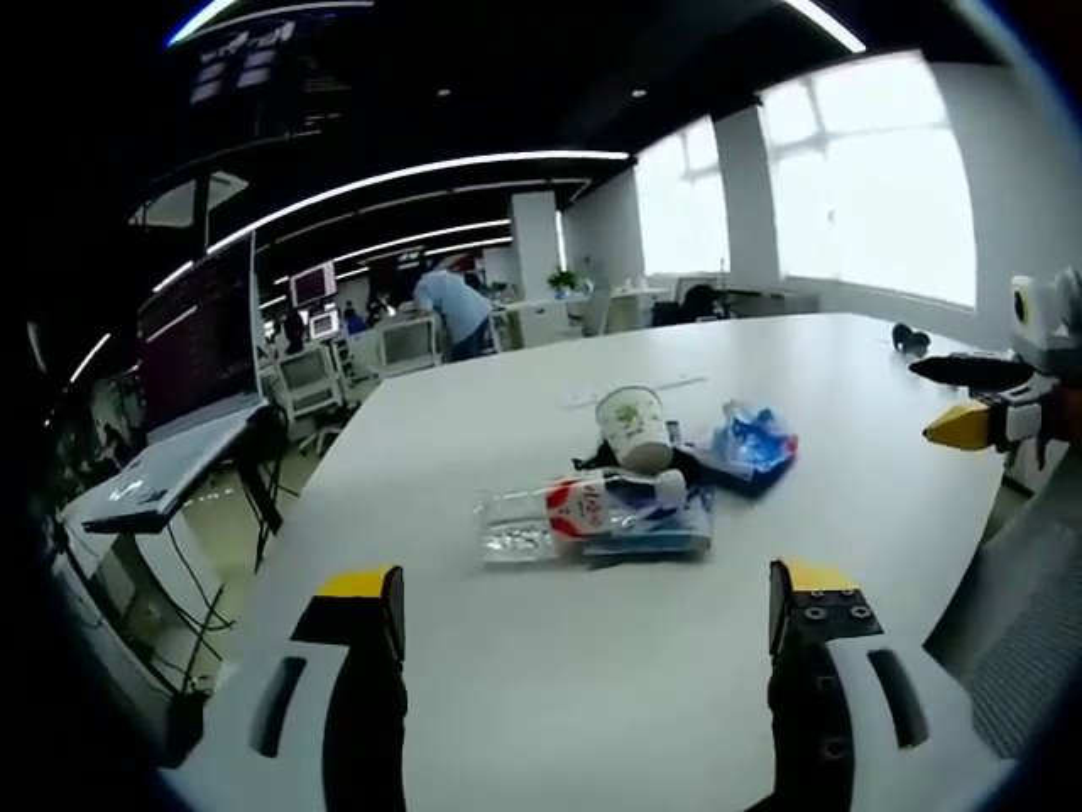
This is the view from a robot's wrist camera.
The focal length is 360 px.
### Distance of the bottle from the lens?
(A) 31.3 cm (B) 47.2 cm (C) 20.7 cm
(A)

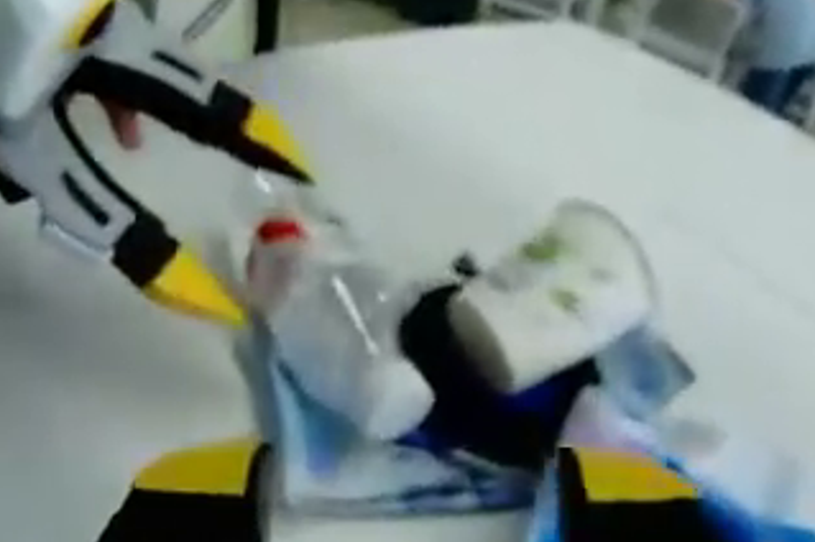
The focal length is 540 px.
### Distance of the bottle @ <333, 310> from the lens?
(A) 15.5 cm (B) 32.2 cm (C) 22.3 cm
(C)

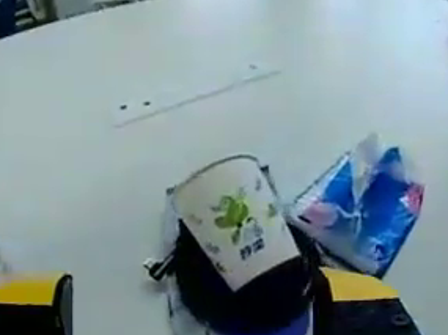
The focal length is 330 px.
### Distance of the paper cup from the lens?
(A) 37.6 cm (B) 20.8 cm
(B)

